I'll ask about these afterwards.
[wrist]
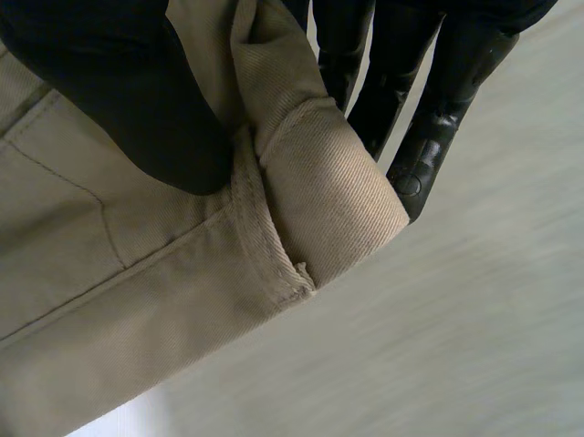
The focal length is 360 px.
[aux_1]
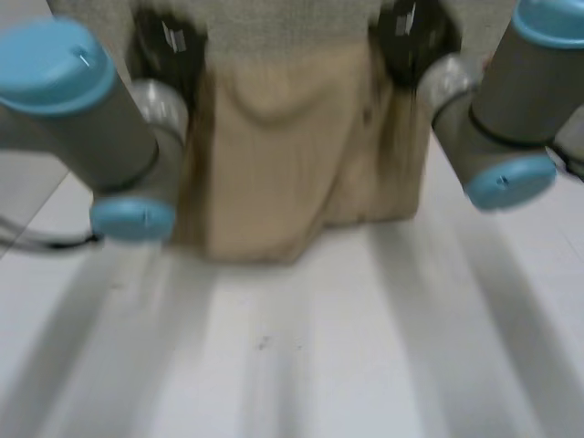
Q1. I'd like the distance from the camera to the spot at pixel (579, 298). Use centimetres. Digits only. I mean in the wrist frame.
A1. 47.7

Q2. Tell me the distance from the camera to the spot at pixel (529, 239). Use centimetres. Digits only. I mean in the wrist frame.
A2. 49.9

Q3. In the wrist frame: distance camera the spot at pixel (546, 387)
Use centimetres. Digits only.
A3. 46.8

